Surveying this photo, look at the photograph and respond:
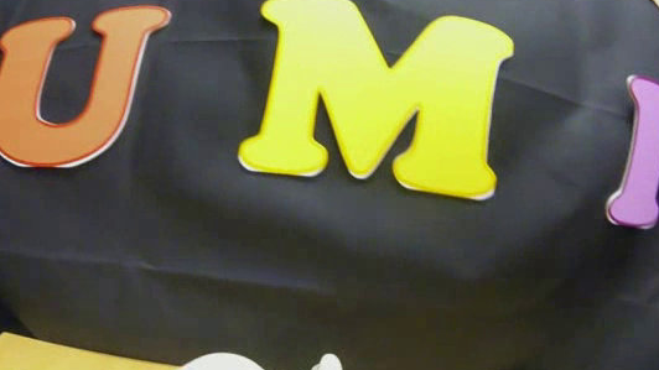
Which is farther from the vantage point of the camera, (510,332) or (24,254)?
(510,332)

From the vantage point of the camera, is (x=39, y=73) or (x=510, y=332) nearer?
(x=39, y=73)

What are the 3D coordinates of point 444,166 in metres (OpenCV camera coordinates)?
(0.148, -0.032, 0.497)

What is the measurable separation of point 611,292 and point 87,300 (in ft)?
2.798

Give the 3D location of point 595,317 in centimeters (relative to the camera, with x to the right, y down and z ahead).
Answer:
(47.2, 23.3, 53.7)

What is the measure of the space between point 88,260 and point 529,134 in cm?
64.7

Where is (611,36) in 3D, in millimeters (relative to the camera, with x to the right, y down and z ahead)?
(471, -335, 507)

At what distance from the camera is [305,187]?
488 millimetres

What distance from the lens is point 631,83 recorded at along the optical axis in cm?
50.2

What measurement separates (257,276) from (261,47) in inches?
13.32

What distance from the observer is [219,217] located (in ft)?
1.579

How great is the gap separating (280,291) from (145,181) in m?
0.244

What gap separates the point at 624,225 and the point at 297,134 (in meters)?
0.544

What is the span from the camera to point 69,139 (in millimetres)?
453

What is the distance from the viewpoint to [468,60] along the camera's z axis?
0.492 metres

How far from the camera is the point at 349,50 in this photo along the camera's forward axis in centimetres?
48.1

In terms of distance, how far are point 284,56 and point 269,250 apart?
0.931 feet

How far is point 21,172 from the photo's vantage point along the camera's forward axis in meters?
0.444

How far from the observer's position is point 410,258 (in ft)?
1.646

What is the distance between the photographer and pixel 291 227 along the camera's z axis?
48.8 centimetres
